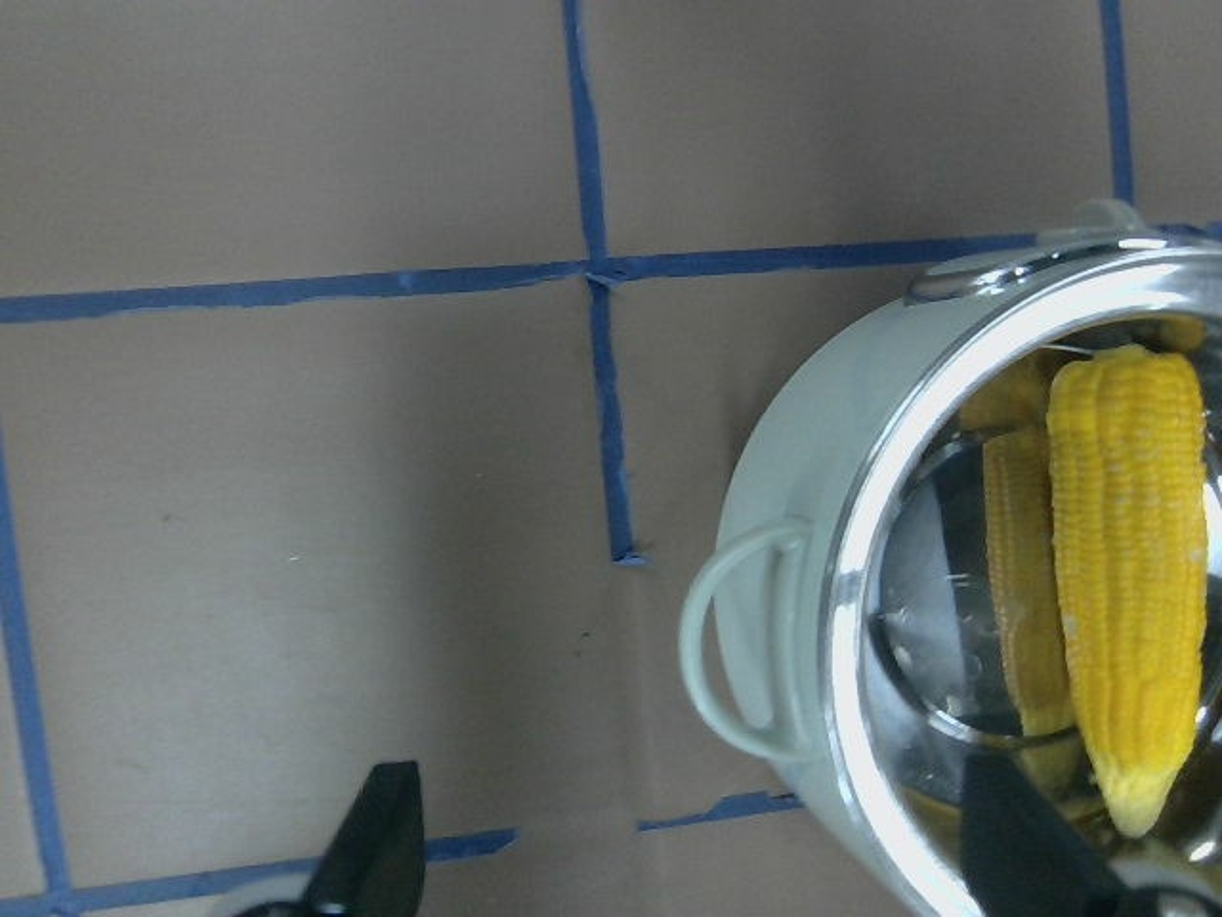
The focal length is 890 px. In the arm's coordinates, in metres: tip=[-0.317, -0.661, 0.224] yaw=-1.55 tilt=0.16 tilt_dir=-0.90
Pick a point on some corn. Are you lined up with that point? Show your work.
Corn: pixel (1127, 421)
Spot straight below the gripper: (581, 585)
Error right in the picture ≈ 0.187 m
Error up in the picture ≈ 0.066 m
Picture right, in the arm's axes = (cos(yaw), sin(yaw)) = (cos(-1.55), sin(-1.55)) = (0.021, -1.000)
Picture up, in the arm's axes = (-sin(yaw), cos(yaw)) = (1.000, 0.021)
Move = error right × picture right + error up × picture up = 0.187 × (0.021, -1.000) + 0.066 × (1.000, 0.021) = (0.070, -0.186) m
Target = tip + move = (-0.317, -0.661) + (0.070, -0.186) = (-0.247, -0.847) m
Length of the move = √(0.070² + (-0.186)²) = 0.199 m
Lined up (within 0.02 m)? 0.199 ≥ 0.02, so no
